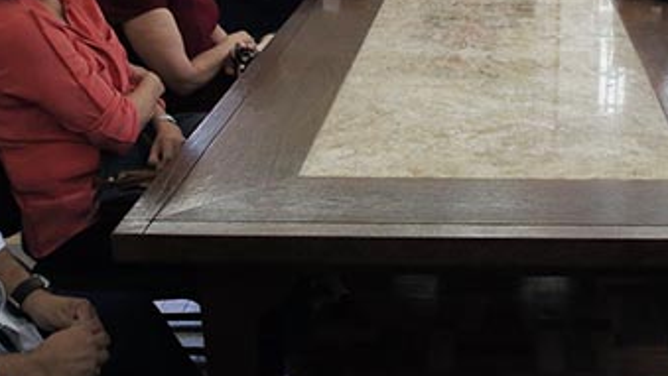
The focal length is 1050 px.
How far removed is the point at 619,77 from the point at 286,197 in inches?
34.7

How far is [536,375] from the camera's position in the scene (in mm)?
2399

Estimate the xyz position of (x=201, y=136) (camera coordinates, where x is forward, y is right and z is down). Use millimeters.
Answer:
(1857, -222, -89)

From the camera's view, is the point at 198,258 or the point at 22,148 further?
the point at 22,148

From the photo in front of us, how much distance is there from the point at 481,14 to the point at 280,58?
635mm

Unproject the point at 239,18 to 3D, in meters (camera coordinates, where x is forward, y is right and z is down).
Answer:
(3.21, -0.28, -0.51)

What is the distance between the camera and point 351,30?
2609 millimetres

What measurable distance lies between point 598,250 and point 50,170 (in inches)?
42.5

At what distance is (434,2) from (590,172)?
1.38 metres

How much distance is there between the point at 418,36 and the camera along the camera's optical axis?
98.6 inches

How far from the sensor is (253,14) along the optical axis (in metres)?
3.20

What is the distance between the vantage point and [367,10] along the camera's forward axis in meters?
2.83

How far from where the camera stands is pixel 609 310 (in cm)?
266

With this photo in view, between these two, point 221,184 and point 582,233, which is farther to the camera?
point 221,184

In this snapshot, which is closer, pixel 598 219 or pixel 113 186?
pixel 598 219

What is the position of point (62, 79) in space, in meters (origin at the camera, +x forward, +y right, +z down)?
(1.93, -0.47, -0.19)

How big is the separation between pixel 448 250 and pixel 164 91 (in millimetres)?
1238

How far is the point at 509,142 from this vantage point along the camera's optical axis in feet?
5.75

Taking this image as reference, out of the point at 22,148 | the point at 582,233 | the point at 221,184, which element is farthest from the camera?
the point at 22,148

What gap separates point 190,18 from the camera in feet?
8.74

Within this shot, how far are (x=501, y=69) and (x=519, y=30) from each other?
1.29ft

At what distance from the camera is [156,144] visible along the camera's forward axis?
2.16m

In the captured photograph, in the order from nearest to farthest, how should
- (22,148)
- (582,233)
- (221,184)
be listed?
(582,233) < (221,184) < (22,148)
